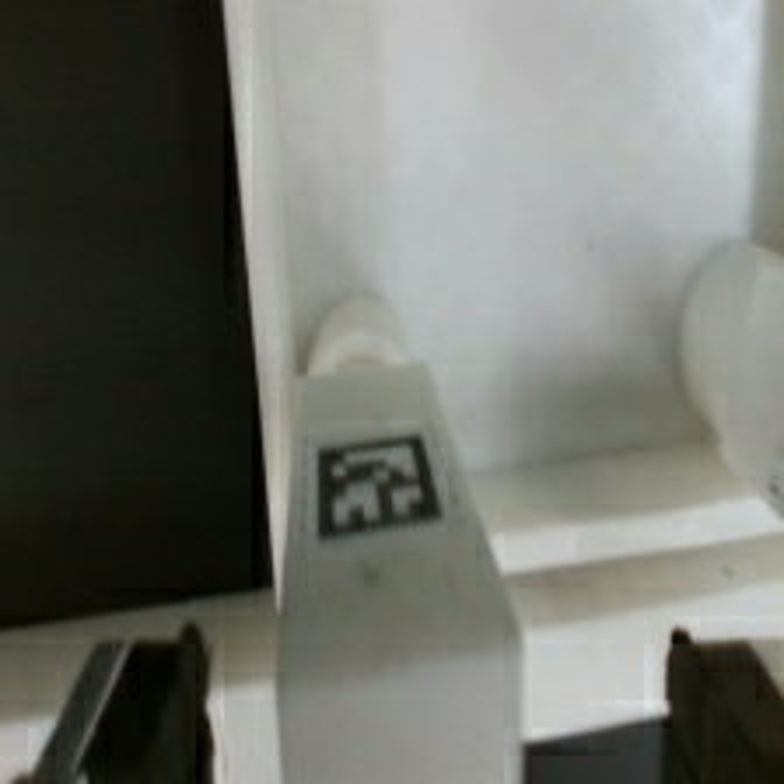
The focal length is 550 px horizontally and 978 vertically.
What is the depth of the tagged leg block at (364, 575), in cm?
8.3
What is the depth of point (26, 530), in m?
0.17
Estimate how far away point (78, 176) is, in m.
0.16
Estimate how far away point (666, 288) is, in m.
0.17
